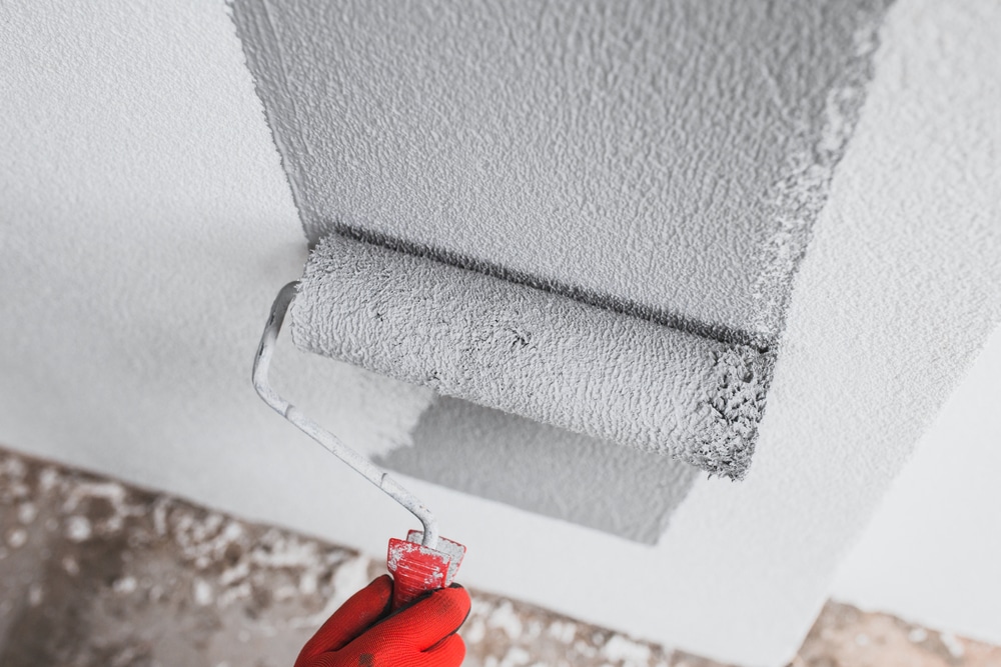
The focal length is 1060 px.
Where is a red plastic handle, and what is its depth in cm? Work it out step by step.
Location: (420, 567)
Edges: (392, 583), (463, 546)
Span in the image = √((463 − 392)² + (583 − 546)²) = 80 px
Physical span ≈ 4.1 cm
Distance from the camera = focal length × physical span / span in the image = 1060 × 4.1 / 80 = 54.3 cm
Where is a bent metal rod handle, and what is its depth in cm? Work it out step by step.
Location: (323, 433)
Edges: (261, 335), (431, 547)
Span in the image = √((431 − 261)² + (547 − 335)²) = 272 px
Physical span ≈ 13.9 cm
Distance from the camera = focal length × physical span / span in the image = 1060 × 13.9 / 272 = 54.2 cm
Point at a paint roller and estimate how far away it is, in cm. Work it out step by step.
Location: (514, 366)
Edges: (269, 322), (762, 410)
Span in the image = √((762 − 269)² + (410 − 322)²) = 501 px
Physical span ≈ 24.2 cm
Distance from the camera = focal length × physical span / span in the image = 1060 × 24.2 / 501 = 51.2 cm
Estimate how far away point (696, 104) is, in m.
0.44
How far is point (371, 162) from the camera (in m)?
0.50
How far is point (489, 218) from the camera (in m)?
0.51
